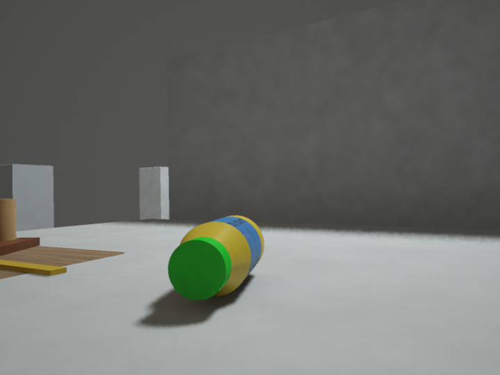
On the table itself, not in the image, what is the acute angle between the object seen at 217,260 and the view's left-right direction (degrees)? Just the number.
80
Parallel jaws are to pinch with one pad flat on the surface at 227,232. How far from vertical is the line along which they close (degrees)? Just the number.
39
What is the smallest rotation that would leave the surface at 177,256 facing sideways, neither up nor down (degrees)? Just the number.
0
